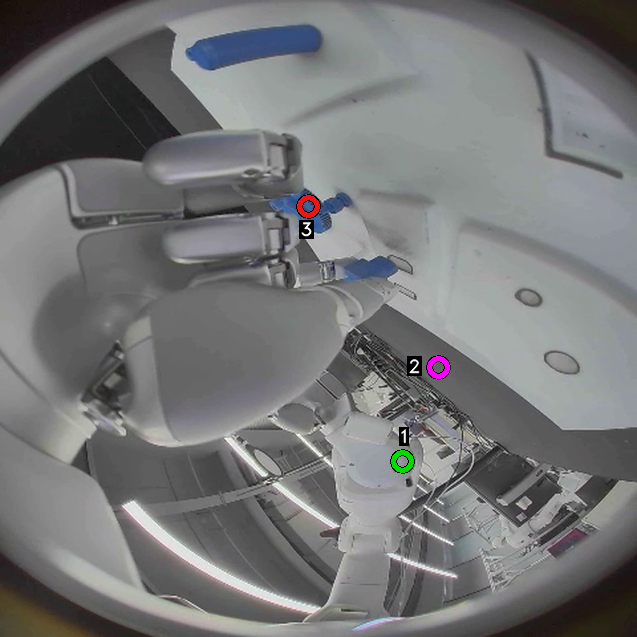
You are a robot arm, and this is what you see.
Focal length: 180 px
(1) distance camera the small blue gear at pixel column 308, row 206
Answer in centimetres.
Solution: 16.7 cm
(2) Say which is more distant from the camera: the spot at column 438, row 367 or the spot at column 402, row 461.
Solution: the spot at column 438, row 367
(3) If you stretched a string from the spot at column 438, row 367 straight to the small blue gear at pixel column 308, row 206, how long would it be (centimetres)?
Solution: 32.0 cm
